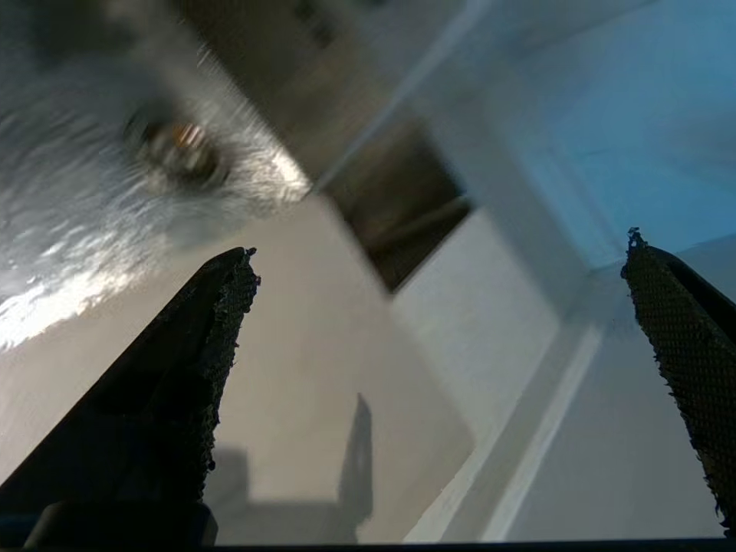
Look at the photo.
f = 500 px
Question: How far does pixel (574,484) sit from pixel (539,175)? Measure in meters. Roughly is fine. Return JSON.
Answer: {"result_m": 0.35}

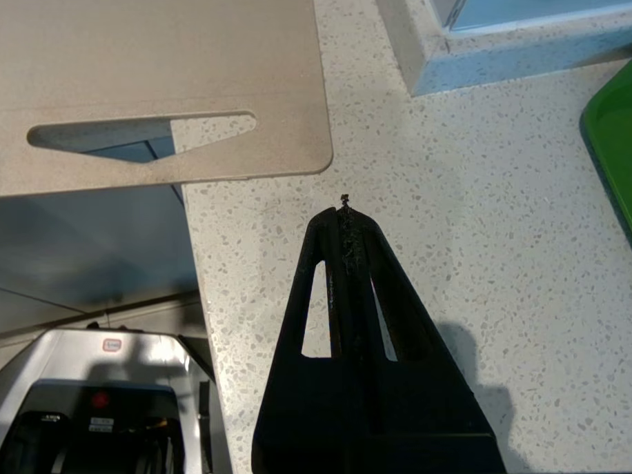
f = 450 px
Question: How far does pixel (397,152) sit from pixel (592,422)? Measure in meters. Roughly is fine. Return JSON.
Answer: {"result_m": 0.20}

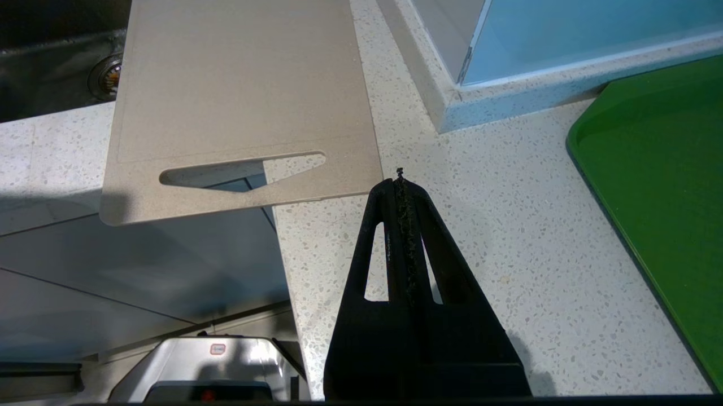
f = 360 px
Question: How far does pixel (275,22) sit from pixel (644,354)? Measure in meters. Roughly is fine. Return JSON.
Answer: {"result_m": 0.46}

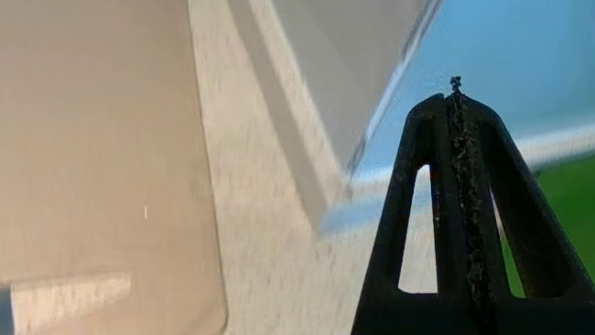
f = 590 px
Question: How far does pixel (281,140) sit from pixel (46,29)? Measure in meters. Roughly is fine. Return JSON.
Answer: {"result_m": 0.18}

